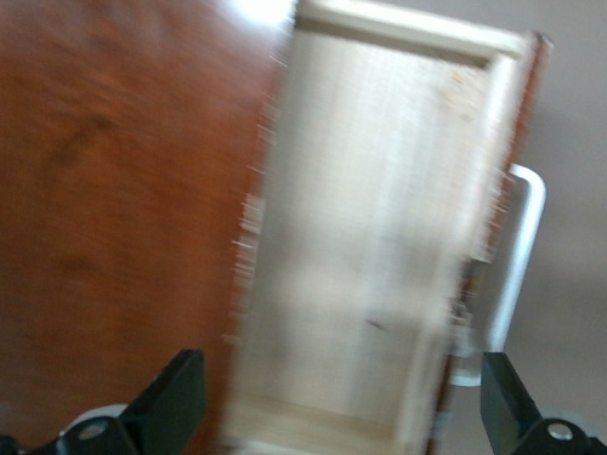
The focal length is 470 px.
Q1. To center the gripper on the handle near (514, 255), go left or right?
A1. Right.

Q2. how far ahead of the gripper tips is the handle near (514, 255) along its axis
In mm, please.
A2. 171 millimeters.

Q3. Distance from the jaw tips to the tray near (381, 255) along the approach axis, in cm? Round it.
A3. 20 centimeters.

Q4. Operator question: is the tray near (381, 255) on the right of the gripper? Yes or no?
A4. Yes.

